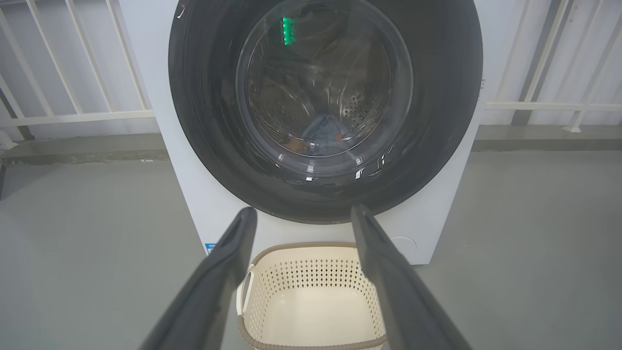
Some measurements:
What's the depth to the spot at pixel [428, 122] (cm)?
38.0
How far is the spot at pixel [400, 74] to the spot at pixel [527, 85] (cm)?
132.8
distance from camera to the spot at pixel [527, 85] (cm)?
119.9
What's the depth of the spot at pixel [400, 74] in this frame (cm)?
37.7
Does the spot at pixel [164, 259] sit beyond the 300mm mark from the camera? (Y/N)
Y
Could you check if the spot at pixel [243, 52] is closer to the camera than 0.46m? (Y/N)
Y
